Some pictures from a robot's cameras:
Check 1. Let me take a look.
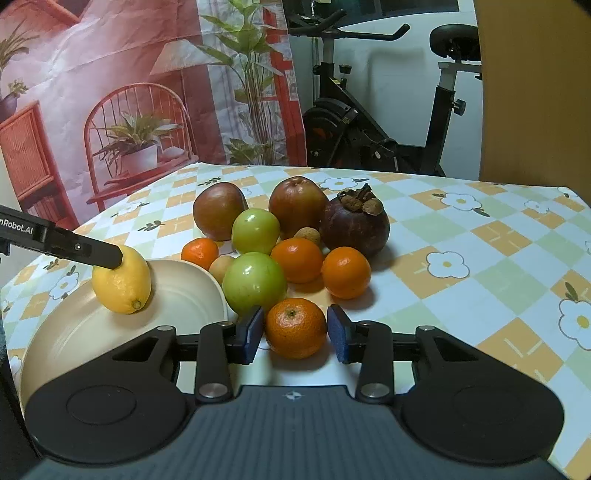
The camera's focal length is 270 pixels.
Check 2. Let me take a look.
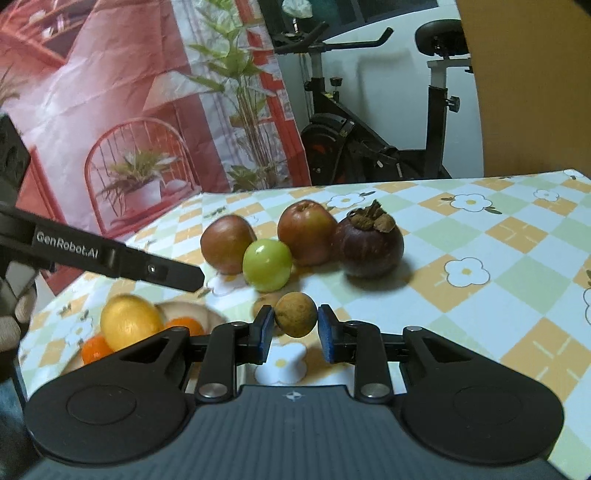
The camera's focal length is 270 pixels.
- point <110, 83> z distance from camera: 25.9 inches
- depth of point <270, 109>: 40.7 inches
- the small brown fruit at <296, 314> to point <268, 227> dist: 10.1 inches
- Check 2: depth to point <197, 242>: 15.8 inches
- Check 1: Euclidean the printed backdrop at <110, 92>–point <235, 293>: 36.0 inches
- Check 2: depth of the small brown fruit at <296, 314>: 5.0 inches
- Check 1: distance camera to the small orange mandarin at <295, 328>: 5.0 inches
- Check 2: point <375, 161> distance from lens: 31.4 inches
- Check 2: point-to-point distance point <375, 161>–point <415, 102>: 19.1 inches
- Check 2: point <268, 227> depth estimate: 14.7 inches
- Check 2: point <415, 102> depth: 38.9 inches
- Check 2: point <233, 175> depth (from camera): 40.6 inches
